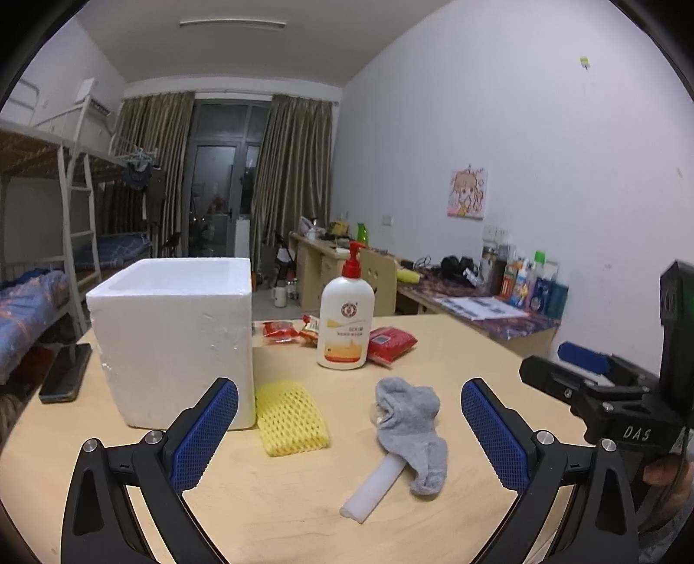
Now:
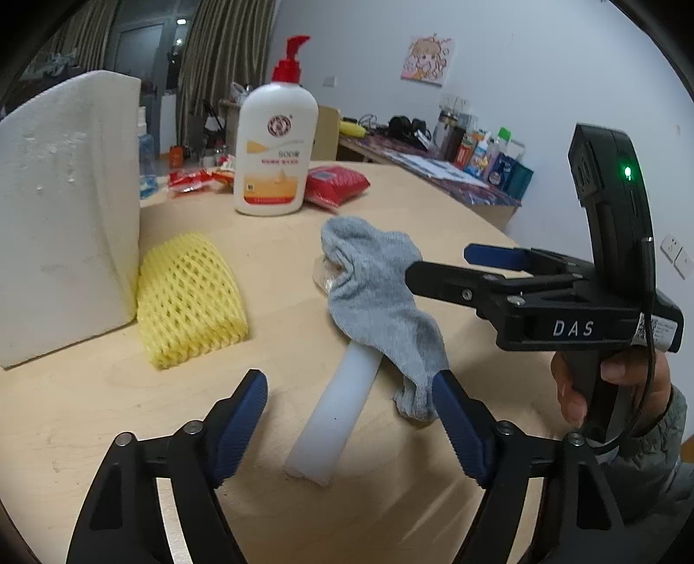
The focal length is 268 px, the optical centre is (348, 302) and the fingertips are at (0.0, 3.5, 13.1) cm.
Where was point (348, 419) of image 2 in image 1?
[381, 491]
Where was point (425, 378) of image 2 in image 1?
[426, 471]
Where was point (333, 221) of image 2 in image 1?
[383, 381]
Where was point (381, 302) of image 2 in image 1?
[411, 431]
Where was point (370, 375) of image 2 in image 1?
[397, 471]
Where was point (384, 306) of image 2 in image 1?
[412, 434]
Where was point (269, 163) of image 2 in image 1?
[342, 335]
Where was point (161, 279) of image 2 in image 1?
[276, 407]
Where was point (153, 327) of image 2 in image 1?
[271, 433]
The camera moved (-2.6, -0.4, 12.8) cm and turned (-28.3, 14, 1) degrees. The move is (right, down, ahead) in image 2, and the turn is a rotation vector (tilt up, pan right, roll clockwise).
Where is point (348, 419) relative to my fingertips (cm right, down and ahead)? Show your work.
Match in image 1: (381, 491)
Lens distortion: too large to triangulate
Estimated depth ≈ 13.2 cm
Right of the camera ≈ 0.0 cm
Down from the camera ≈ 6.2 cm
From the fingertips = (right, down, depth) − fingertips = (0.0, 6.2, 13.2) − (0.0, 3.5, 13.1) = (0.0, 2.7, 0.1) cm
Between the fingers? no
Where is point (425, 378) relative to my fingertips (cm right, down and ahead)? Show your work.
Match in image 1: (426, 471)
Lens distortion: too large to triangulate
Estimated depth ≈ 13.4 cm
Right of the camera ≈ 4.1 cm
Down from the camera ≈ 4.0 cm
From the fingertips = (right, down, depth) − fingertips = (4.1, 4.0, 13.4) − (0.0, 3.5, 13.1) = (4.1, 0.5, 0.3) cm
Between the fingers? maybe
